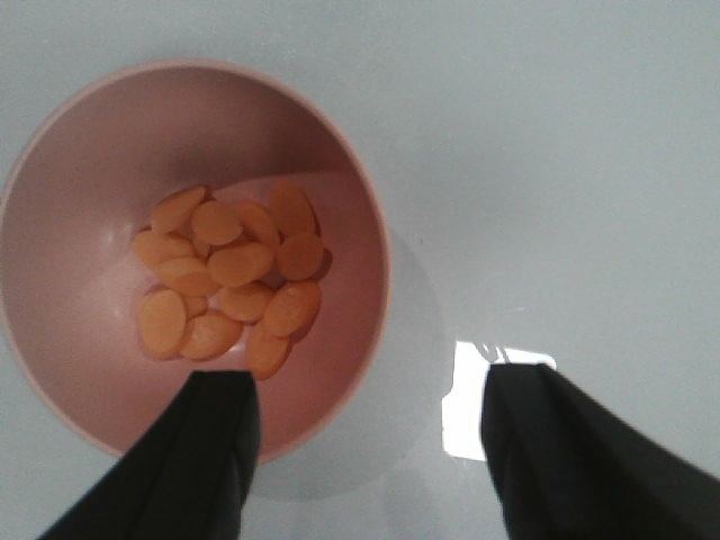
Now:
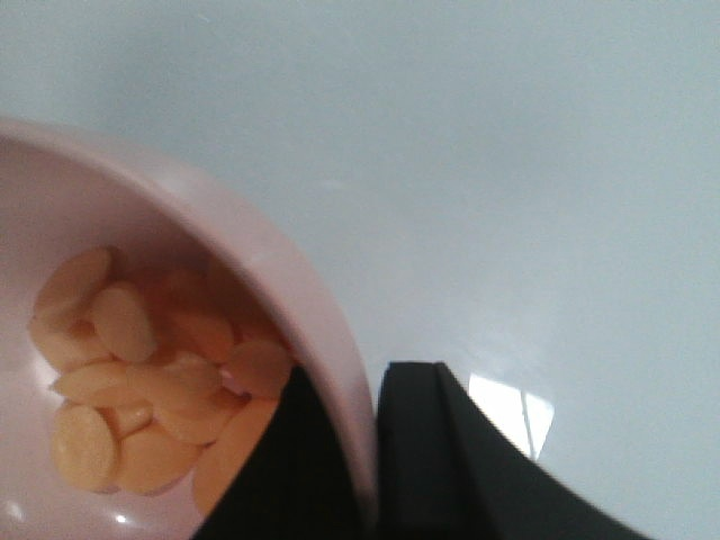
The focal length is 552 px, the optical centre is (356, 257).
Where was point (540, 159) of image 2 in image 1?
out of view
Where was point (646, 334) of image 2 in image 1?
[517, 95]
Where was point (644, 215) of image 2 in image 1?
out of view
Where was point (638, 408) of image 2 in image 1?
[524, 173]
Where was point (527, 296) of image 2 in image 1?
[395, 80]
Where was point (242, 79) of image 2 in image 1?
out of view
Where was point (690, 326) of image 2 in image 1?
[558, 77]
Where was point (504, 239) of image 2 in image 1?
[362, 25]
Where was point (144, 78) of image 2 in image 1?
out of view
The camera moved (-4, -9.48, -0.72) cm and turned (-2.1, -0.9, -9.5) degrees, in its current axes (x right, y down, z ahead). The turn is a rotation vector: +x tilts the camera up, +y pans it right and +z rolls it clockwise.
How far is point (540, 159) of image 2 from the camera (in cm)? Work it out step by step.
Same point in image 1: out of view, so can't triangulate
Estimated depth ~ 23.1 cm
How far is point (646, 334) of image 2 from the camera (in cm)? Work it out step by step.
Same point in image 1: (517, 95)
Lens distortion: small
Without the rotation = (517, 95) rotated by (2.1, 0.9, 9.5) degrees = (555, 102)
Shift in y = 102 - 334 = -232 px
Pixels from centre = 102 - 257 = -155 px
Depth = (focal length * move down - pixels from centre * move ahead) / shift = (552 * (-9.48) - (-155) * (-0.72)) / (-232) = (-5232.96 - 111.6) / (-232) = -5344.56 / (-232) = 23.0 cm
